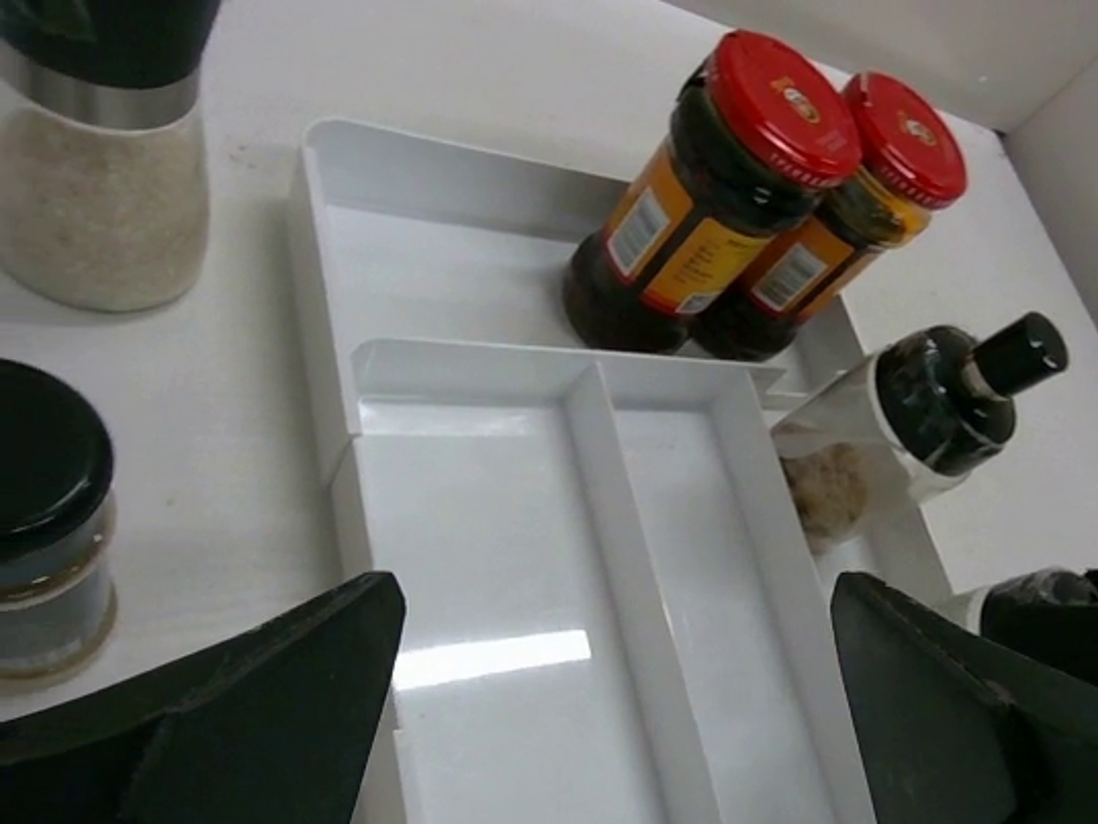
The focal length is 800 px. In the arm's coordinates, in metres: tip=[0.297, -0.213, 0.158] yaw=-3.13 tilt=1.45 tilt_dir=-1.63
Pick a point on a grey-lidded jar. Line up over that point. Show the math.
Grey-lidded jar: at (103, 131)
Where the gripper would land: (397, 752)
Gap right in the picture ~ -0.124 m
Gap up in the picture ~ 0.129 m
Picture right, in the arm's axes = (cos(yaw), sin(yaw)) = (cos(-3.13), sin(-3.13)) = (-1.000, -0.012)
Picture up, in the arm's axes = (-sin(yaw), cos(yaw)) = (0.012, -1.000)
Move = gap right * picture right + gap up * picture up = -0.124 * (-1.000, -0.012) + 0.129 * (0.012, -1.000) = (0.126, -0.128) m
Goal = tip + move = (0.297, -0.213) + (0.126, -0.128) = (0.423, -0.341) m
Length of the move = sqrt(0.126**2 + (-0.128)**2) = 0.180 m
Lined up before the move (within 0.02 m)? 0.180 >= 0.02, so no
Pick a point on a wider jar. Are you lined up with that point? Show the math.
Wider jar: at (761, 142)
Where the gripper would land: (397, 752)
Gap right in the picture ~ 0.054 m
Gap up in the picture ~ 0.178 m
Picture right, in the arm's axes = (cos(yaw), sin(yaw)) = (cos(-3.13), sin(-3.13)) = (-1.000, -0.012)
Picture up, in the arm's axes = (-sin(yaw), cos(yaw)) = (0.012, -1.000)
Move = gap right * picture right + gap up * picture up = 0.054 * (-1.000, -0.012) + 0.178 * (0.012, -1.000) = (-0.052, -0.179) m
Goal = tip + move = (0.297, -0.213) + (-0.052, -0.179) = (0.245, -0.392) m
Length of the move = sqrt((-0.052)**2 + (-0.179)**2) = 0.186 m
Lined up (within 0.02 m)? 0.186 >= 0.02, so no
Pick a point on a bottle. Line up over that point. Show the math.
Bottle: at (902, 428)
Where the gripper would land: (397, 752)
Gap right in the picture ~ 0.146 m
Gap up in the picture ~ 0.119 m
Picture right, in the arm's axes = (cos(yaw), sin(yaw)) = (cos(-3.13), sin(-3.13)) = (-1.000, -0.012)
Picture up, in the arm's axes = (-sin(yaw), cos(yaw)) = (0.012, -1.000)
Move = gap right * picture right + gap up * picture up = 0.146 * (-1.000, -0.012) + 0.119 * (0.012, -1.000) = (-0.145, -0.121) m
Goal = tip + move = (0.297, -0.213) + (-0.145, -0.121) = (0.152, -0.334) m
Length of the move = sqrt((-0.145)**2 + (-0.121)**2) = 0.189 m
Lined up before the move (within 0.02 m)? 0.189 >= 0.02, so no
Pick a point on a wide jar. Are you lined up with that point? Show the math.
Wide jar: at (910, 174)
Where the gripper would land: (397, 752)
Gap right in the picture ~ 0.125 m
Gap up in the picture ~ 0.205 m
Picture right, in the arm's axes = (cos(yaw), sin(yaw)) = (cos(-3.13), sin(-3.13)) = (-1.000, -0.012)
Picture up, in the arm's axes = (-sin(yaw), cos(yaw)) = (0.012, -1.000)
Move = gap right * picture right + gap up * picture up = 0.125 * (-1.000, -0.012) + 0.205 * (0.012, -1.000) = (-0.123, -0.206) m
Goal = tip + move = (0.297, -0.213) + (-0.123, -0.206) = (0.174, -0.419) m
Length of the move = sqrt((-0.123)**2 + (-0.206)**2) = 0.240 m
Lined up (within 0.02 m)? 0.240 >= 0.02, so no
